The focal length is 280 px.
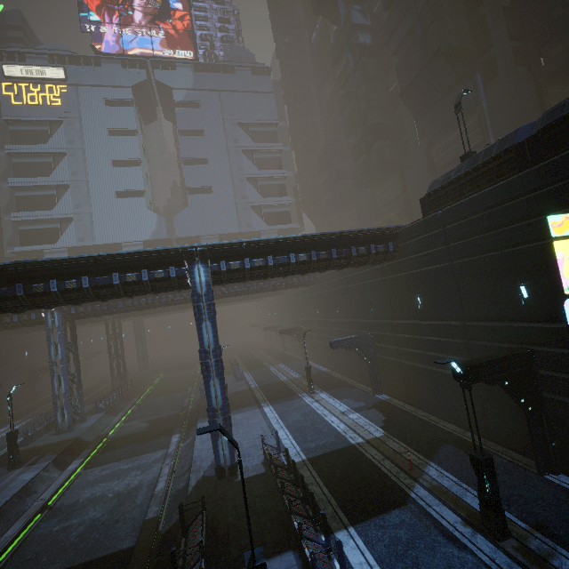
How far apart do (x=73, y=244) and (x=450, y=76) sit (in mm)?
58748

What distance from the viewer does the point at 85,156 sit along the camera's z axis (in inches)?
2032

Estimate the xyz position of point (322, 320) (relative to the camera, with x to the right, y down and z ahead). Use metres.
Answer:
(4.43, 4.22, 33.38)

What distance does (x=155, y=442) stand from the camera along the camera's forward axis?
23266mm

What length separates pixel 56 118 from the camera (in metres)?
51.1

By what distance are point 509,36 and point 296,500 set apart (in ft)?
128

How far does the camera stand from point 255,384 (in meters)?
32.1

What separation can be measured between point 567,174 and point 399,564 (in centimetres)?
1380

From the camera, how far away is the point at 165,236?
53500 millimetres

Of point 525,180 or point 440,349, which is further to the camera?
point 440,349

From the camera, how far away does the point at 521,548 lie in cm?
848

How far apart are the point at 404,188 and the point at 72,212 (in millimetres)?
54748

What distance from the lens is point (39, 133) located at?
166 ft

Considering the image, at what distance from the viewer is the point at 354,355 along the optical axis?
26.8 meters

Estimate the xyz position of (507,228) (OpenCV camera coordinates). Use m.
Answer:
(9.36, -2.37, 11.96)

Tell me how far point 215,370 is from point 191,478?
19.5 feet

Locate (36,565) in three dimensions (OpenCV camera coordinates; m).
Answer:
(-10.65, 12.11, 12.24)

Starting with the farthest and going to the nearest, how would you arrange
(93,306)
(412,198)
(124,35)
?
1. (124,35)
2. (412,198)
3. (93,306)

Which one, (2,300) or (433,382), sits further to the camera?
(433,382)

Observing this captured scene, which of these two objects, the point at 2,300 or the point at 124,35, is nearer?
the point at 2,300

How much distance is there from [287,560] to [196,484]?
6953 millimetres

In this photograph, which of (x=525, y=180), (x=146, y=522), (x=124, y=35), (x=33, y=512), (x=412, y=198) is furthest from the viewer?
(x=124, y=35)

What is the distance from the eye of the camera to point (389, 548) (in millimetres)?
9195
